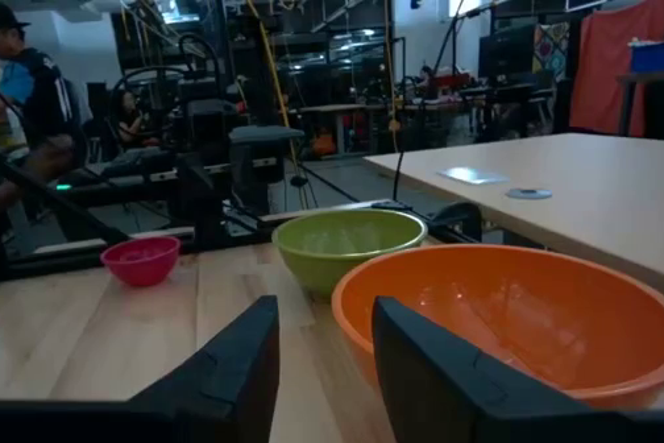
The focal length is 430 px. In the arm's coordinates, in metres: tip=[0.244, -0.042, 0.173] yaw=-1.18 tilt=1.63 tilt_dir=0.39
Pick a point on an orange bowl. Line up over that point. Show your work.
Orange bowl: at (565, 318)
Spot straight below the gripper: below the image
Error right in the image ≈ 0.194 m
Error up in the image ≈ 0.194 m
Image right, in the arm's axes = (cos(yaw), sin(yaw)) = (cos(-1.18), sin(-1.18)) = (0.381, -0.925)
Image up, in the arm's axes = (-sin(yaw), cos(yaw)) = (0.925, 0.381)
Move = error right · image right + error up · image up = 0.194 · (0.381, -0.925) + 0.194 · (0.925, 0.381) = (0.253, -0.106) m
New position = tip + move = (0.244, -0.042) + (0.253, -0.106) = (0.497, -0.148) m
Length of the move = √(0.253² + (-0.106)²) = 0.274 m
Already lined up (within 0.02 m)? 0.274 ≥ 0.02, so no
